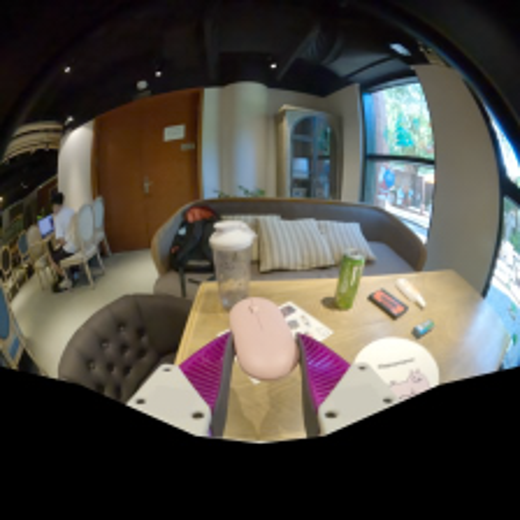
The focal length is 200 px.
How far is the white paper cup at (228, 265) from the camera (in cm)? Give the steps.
True size: about 7.7 cm
Edge pixels: (214, 265), (249, 265)
Apparent size = 249 - 214 = 35 px
Distance = focal length * true size / apparent size = 200 * 7.7 / 35 = 44.0 cm
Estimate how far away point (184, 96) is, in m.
2.14
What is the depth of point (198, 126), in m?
2.35
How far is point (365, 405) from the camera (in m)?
0.06
